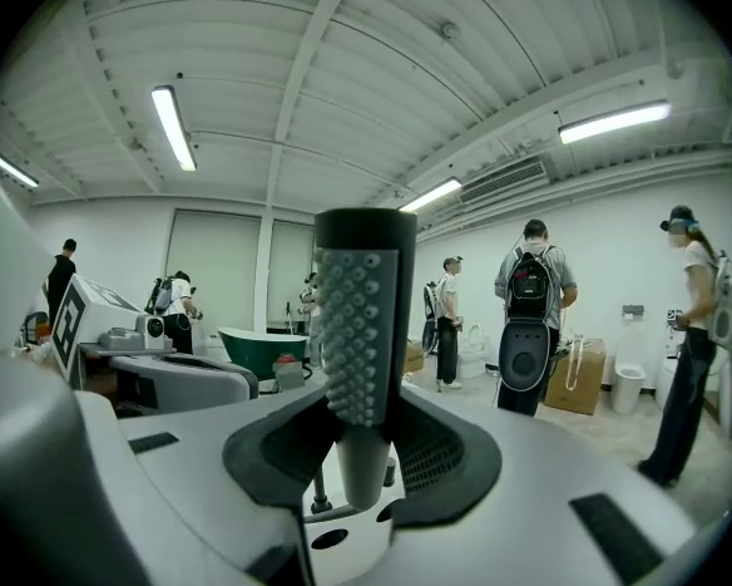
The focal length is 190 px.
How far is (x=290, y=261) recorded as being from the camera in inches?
135.06

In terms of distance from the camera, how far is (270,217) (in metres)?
3.113

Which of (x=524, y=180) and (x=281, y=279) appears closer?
(x=524, y=180)

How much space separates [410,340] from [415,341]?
0.093 meters

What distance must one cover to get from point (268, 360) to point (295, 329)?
3.625 feet

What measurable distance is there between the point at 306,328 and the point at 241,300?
1.321 m

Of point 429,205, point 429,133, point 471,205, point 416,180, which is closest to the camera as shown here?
point 429,133

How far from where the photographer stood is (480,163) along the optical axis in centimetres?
203.5

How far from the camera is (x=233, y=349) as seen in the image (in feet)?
7.195

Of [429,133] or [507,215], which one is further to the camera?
[507,215]

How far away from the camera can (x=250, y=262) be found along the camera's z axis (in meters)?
3.031

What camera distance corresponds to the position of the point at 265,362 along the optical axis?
238.6 centimetres

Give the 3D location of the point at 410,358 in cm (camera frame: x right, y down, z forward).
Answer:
(71.8, 105.3, 292.8)

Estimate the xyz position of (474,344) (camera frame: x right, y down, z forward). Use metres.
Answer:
(1.759, 0.836, 2.782)

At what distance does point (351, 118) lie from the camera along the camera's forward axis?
5.097 ft

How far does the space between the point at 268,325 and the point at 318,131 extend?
310.7 cm

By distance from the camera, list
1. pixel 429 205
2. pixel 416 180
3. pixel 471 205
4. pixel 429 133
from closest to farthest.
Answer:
pixel 429 133 → pixel 416 180 → pixel 471 205 → pixel 429 205

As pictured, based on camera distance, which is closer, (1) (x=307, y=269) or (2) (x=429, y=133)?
(2) (x=429, y=133)

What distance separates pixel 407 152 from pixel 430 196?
0.707 m

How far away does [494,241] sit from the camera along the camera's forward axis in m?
2.894

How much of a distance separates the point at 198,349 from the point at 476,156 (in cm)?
494.0

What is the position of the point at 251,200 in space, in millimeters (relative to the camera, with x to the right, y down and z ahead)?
(-1941, -1572, 2730)

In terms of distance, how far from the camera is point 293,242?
11.371 feet
